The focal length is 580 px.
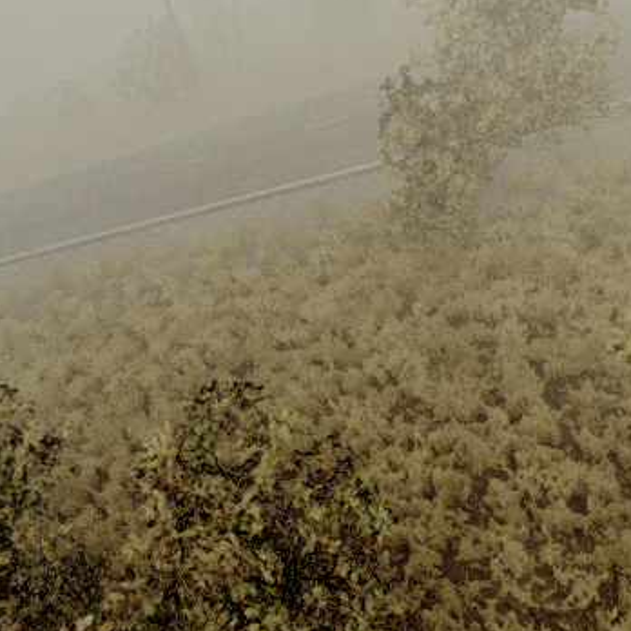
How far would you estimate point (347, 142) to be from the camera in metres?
16.7

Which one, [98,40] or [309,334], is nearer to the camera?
[309,334]

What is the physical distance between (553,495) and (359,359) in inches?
135

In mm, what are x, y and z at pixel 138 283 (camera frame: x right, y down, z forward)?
(-4404, -801, 13743)

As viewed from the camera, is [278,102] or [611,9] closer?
[611,9]

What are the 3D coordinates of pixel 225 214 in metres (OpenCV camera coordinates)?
(-2.57, -2.83, 15.77)

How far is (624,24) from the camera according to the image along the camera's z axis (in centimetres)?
1766

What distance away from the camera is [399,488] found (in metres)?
8.07

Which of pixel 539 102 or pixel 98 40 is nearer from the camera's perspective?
pixel 539 102

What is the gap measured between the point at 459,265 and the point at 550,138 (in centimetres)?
290

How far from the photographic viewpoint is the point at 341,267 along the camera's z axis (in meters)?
12.0

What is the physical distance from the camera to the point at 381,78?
20.4 metres

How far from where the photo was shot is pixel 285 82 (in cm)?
2356

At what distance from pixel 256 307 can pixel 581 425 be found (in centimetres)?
572

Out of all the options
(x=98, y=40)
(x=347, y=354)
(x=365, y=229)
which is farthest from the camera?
(x=98, y=40)

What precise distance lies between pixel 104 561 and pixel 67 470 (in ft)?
12.0

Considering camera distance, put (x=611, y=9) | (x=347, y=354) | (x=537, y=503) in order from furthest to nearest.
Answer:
(x=611, y=9) > (x=347, y=354) > (x=537, y=503)

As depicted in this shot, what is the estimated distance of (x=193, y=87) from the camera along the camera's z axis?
91.9 ft

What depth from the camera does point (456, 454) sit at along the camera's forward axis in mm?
8322

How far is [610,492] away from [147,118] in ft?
77.0

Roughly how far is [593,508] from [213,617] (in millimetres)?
4562

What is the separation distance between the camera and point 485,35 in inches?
389

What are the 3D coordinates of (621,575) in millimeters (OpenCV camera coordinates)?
(3081, 2674, 6913)
